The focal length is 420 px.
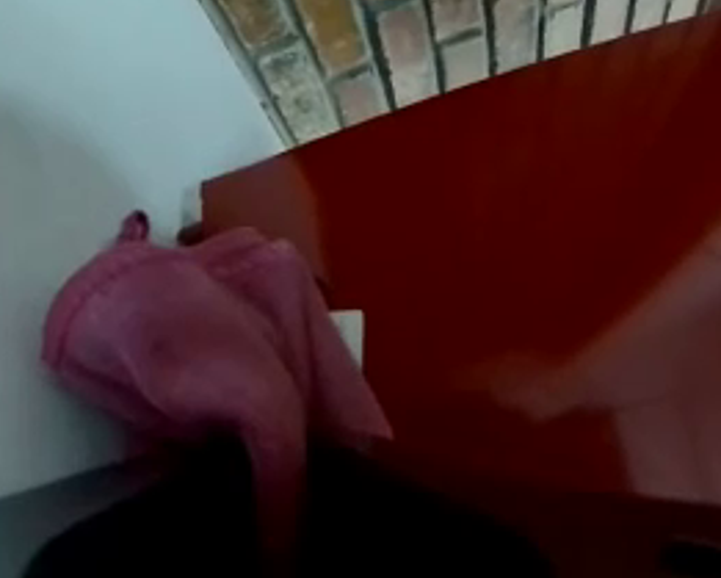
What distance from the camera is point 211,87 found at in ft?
0.88

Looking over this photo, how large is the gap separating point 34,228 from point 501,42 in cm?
44.5

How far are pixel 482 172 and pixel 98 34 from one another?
0.17 m

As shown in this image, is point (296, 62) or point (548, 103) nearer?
point (548, 103)

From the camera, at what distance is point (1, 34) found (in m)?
0.09

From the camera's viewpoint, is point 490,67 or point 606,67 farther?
point 490,67

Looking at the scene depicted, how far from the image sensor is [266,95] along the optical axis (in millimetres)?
383

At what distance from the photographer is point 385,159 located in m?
0.16

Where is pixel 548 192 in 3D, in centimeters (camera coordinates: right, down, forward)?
(6.5, -3.1, 13.8)

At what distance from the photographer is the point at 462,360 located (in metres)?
0.13

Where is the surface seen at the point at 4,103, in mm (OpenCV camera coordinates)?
(-102, -52, 86)

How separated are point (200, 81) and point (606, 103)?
0.24m

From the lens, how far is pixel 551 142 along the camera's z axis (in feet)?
0.47

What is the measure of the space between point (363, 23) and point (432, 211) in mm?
285

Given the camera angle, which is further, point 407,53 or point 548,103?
point 407,53

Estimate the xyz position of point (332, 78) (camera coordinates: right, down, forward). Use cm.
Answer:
(-2.2, -20.8, 38.3)

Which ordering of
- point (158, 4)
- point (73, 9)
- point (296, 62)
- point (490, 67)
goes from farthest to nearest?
1. point (490, 67)
2. point (296, 62)
3. point (158, 4)
4. point (73, 9)

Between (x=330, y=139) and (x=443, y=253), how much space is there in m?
0.07

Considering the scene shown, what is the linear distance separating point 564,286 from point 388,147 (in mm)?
82

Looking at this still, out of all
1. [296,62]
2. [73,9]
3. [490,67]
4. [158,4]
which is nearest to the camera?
[73,9]

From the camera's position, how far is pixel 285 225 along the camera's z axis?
0.514 feet

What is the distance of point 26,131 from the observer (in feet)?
0.31

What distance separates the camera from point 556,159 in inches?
5.58
